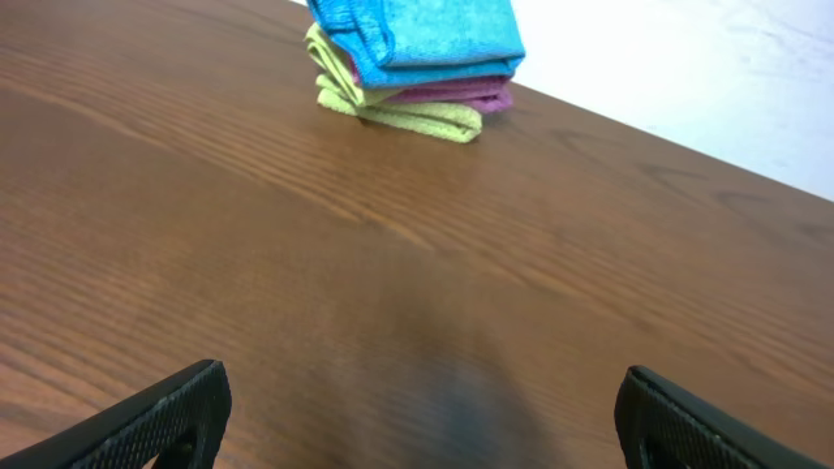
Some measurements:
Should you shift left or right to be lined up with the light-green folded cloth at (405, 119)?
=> To center on the light-green folded cloth at (405, 119), the arm must translate left.
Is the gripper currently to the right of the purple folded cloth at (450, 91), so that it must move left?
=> no
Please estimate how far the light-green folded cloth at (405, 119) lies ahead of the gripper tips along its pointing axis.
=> The axial distance from the jaws to the light-green folded cloth at (405, 119) is 35 centimetres.
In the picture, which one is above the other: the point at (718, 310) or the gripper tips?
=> The point at (718, 310) appears above the gripper tips in the picture.
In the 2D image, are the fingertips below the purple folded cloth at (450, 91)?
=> Yes.
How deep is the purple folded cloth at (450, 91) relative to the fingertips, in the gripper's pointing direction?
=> The approach depth from the fingertips to the purple folded cloth at (450, 91) is about 35 centimetres.
